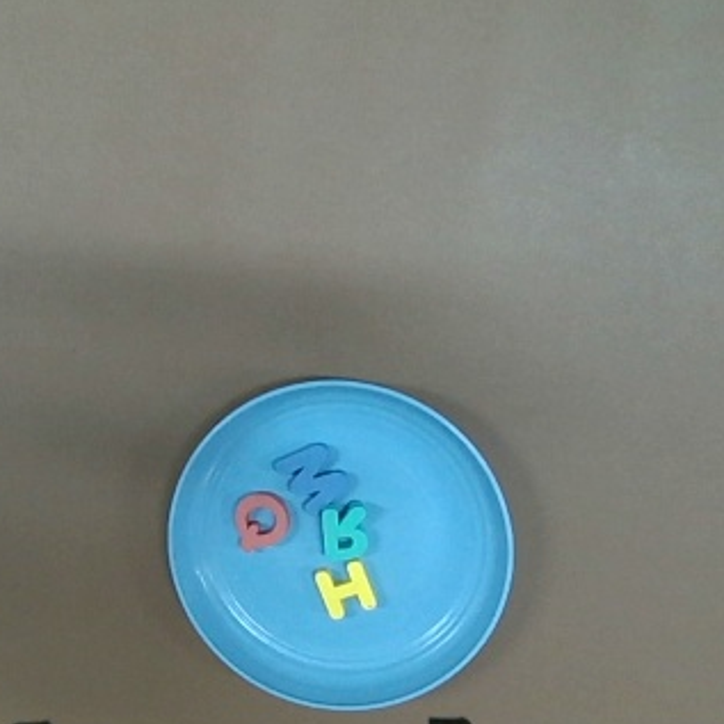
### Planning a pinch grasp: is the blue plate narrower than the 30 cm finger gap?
yes

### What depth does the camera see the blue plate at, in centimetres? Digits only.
51.1

